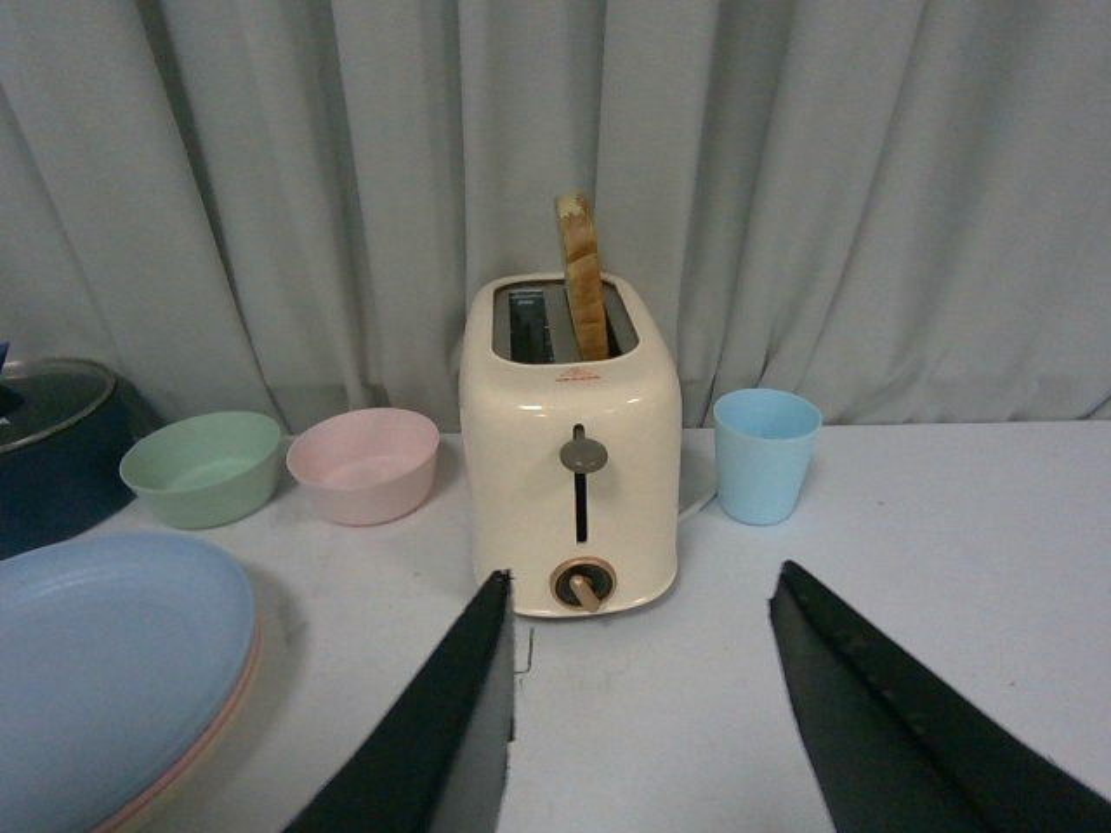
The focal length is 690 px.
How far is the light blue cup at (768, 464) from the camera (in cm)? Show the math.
Real size ≈ 10.2 cm
Opposite edges: (768, 389), (768, 524)
Size in the image = 524 - 389 = 135 px
Depth = focal length · real size / size in the image = 690 · 10.2 / 135 = 52.1 cm
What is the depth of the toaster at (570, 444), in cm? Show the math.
Real size ≈ 11.9 cm
Opposite edges: (464, 444), (679, 444)
Size in the image = 679 - 464 = 215 px
Depth = focal length · real size / size in the image = 690 · 11.9 / 215 = 38.2 cm
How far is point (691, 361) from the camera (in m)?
0.583
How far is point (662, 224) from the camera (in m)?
0.488
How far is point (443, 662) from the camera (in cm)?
8.1
